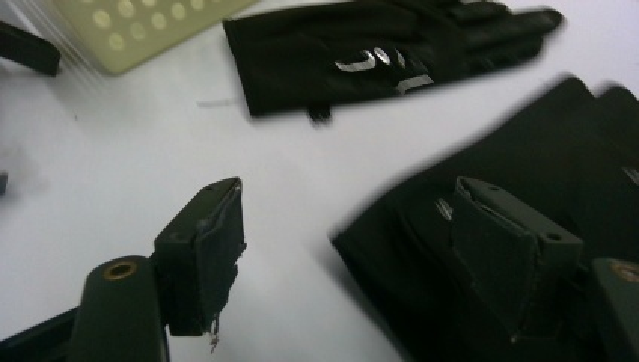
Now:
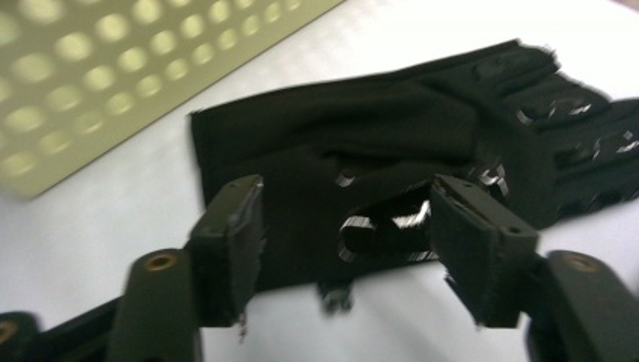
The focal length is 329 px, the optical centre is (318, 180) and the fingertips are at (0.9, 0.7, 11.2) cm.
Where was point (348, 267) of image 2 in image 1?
[329, 95]
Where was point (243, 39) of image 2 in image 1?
out of view
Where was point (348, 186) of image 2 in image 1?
[332, 51]
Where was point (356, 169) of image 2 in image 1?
[337, 44]
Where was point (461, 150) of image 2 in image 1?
[405, 34]
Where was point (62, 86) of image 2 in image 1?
out of view
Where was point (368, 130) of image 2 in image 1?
[344, 28]
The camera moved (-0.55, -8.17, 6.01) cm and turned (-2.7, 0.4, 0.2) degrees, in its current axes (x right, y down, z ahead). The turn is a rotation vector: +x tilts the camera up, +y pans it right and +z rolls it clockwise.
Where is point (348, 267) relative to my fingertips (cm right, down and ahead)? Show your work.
In image 1: (329, 95)
Lens distortion: small
Without the rotation = (329, 95) rotated by (2.7, -0.4, -0.2) degrees = (327, 78)
Shift in y = 78 − 267 = -189 px
Pixels from centre = 78 − 180 = -102 px
Depth = (focal length × move down − pixels from centre × move ahead) ÷ shift = (329 × (-8.17) − (-102) × 6.01) ÷ (-189) = (-2687.93 − (-613.02)) ÷ (-189) = -2074.91 ÷ (-189) = 11.0 cm
Right of the camera = (x − centre x) × depth ÷ focal length = (348 − 318) × 11.0 ÷ 329 = 1.0 cm
Down from the camera = (y − centre y) × depth ÷ focal length = (267 − 180) × 11.0 ÷ 329 = 2.9 cm
From the fingertips = (right, down, depth) − fingertips = (1.0, 2.9, 11.0) − (0.9, 0.7, 11.2) = (0.1, 2.2, -0.2) cm
Between the fingers? no
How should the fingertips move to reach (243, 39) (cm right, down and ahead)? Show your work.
In image 1: out of view, so can't triangulate
Depth by eye ≈ 17.5 cm
Right of the camera = (x − centre x) × depth ÷ focal length = (243 − 318) × 17.5 ÷ 329 = -4.0 cm
Down from the camera = (y − centre y) × depth ÷ focal length = (39 − 180) × 17.5 ÷ 329 = -7.5 cm
From the fingertips = (right, down, depth) − fingertips = (-4.0, -7.5, 17.5) − (0.9, 0.7, 11.2) = (-4.9, -8.2, 6.3) cm
Between the fingers? no
